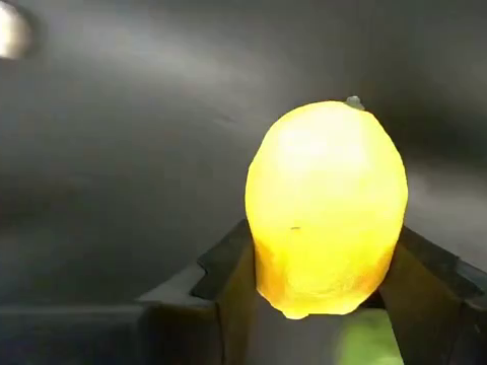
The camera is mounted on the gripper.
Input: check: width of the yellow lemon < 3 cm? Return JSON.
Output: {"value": false}
